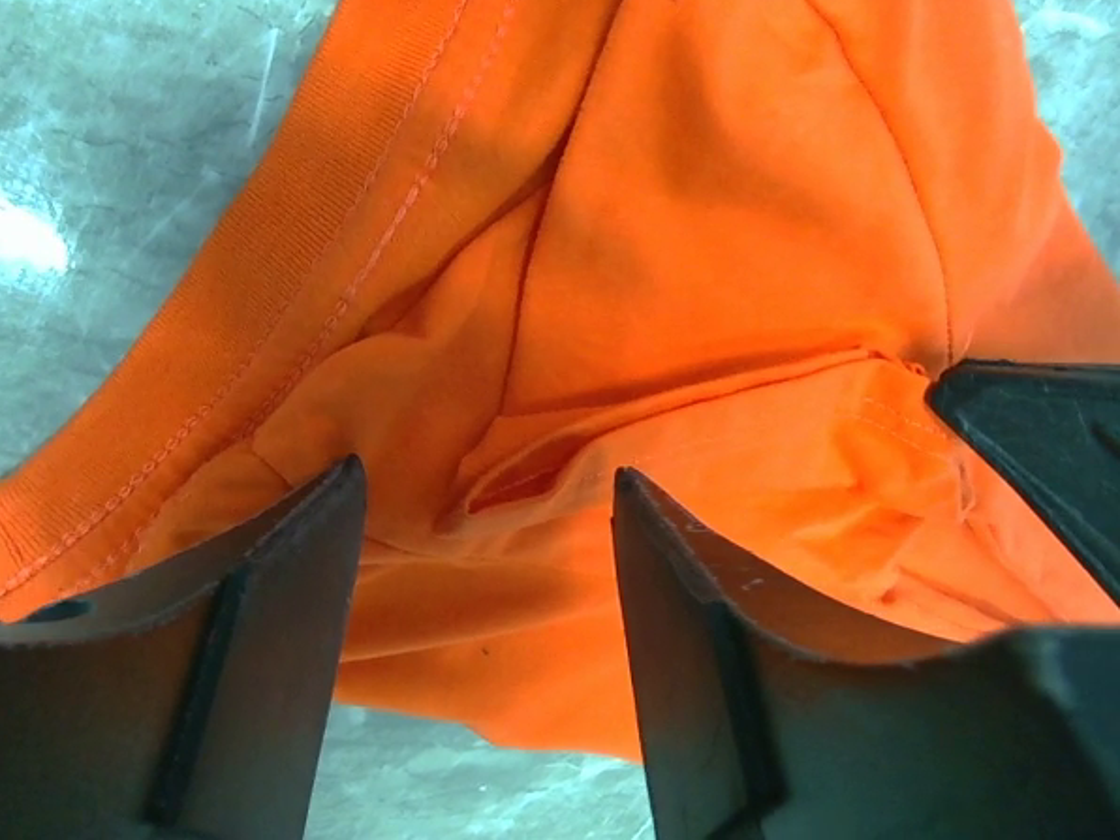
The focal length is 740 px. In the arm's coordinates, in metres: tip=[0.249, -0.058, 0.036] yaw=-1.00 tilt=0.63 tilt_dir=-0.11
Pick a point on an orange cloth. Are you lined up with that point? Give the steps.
Orange cloth: pixel (662, 205)
Spot straight below the gripper: (486, 481)
Error right in the picture ≈ 0.045 m
Error up in the picture ≈ 0.050 m
Picture right, in the arm's axes = (cos(yaw), sin(yaw)) = (cos(-1.00), sin(-1.00)) = (0.540, -0.841)
Picture up, in the arm's axes = (-sin(yaw), cos(yaw)) = (0.841, 0.540)
Move = error right · picture right + error up · picture up = 0.045 · (0.540, -0.841) + 0.050 · (0.841, 0.540) = (0.066, -0.011) m
New position = tip + move = (0.249, -0.058) + (0.066, -0.011) = (0.315, -0.069) m
Length of the move = √(0.066² + (-0.011)²) = 0.067 m
Lined up (within 0.02 m)? 0.067 ≥ 0.02, so no
